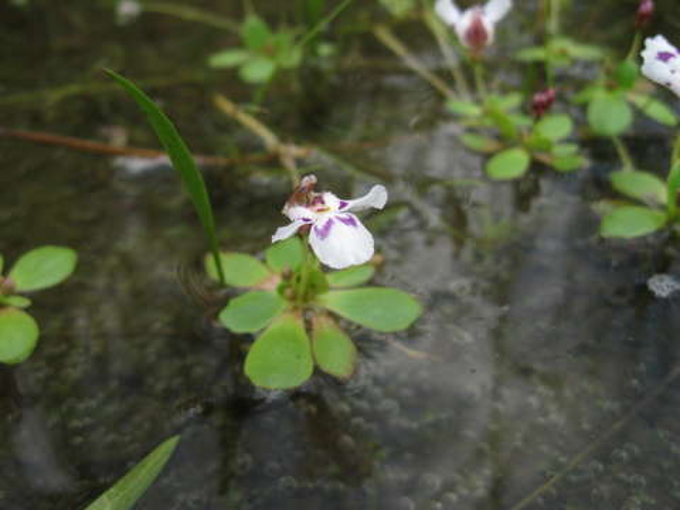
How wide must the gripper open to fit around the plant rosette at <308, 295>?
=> About 3.0 cm across.
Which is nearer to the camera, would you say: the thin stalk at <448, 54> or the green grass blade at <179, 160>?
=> The closer one is the green grass blade.
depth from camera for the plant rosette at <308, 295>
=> 14.9 cm from the camera.
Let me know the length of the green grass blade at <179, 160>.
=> Probably 3.3 cm.
